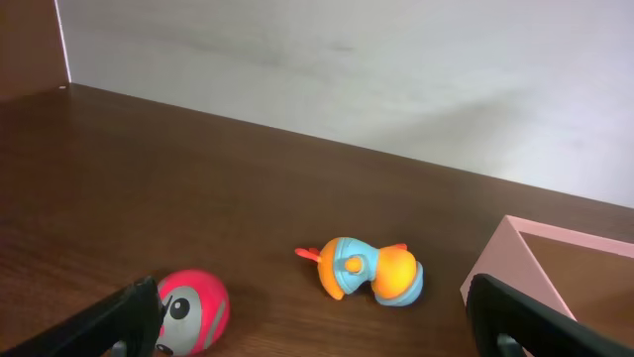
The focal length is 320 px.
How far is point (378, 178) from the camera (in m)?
0.528
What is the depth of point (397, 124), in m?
0.593
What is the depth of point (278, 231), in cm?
37.4
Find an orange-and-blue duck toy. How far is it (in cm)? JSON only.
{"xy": [353, 263], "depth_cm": 28.2}
